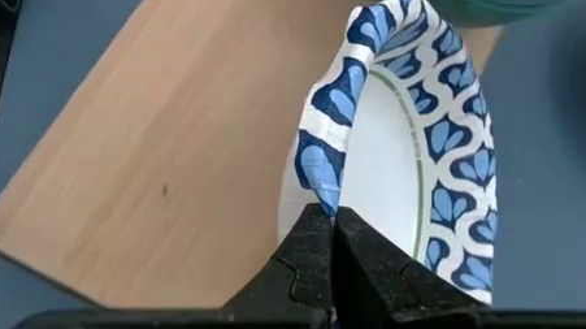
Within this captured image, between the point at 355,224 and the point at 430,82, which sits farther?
the point at 430,82

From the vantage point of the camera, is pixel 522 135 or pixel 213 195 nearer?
pixel 213 195

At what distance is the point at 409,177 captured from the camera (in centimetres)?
17.8

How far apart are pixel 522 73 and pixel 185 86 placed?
283mm

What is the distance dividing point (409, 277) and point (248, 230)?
7.24 inches

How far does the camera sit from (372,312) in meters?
0.068

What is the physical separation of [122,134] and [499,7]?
0.210 metres

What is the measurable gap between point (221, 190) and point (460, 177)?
0.433ft

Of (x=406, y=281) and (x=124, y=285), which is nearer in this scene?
(x=406, y=281)

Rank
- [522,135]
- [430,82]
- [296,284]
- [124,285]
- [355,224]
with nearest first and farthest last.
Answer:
1. [296,284]
2. [355,224]
3. [430,82]
4. [124,285]
5. [522,135]

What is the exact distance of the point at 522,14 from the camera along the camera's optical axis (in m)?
0.209

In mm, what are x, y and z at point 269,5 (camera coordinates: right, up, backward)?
(-15, 103, -269)

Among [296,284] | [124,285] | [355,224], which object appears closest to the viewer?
[296,284]

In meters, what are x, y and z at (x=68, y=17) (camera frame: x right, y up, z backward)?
(-0.139, 0.091, -0.252)

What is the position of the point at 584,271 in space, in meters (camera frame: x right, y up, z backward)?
(0.235, -0.086, -0.342)

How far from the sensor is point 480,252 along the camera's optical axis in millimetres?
170

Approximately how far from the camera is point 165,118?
24.5cm

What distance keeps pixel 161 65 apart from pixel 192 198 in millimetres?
82

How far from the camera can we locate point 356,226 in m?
0.091

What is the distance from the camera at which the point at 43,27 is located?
0.246m

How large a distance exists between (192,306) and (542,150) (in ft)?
0.988

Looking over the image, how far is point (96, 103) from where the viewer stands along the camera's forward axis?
0.778ft

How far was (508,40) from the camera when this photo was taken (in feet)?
1.170
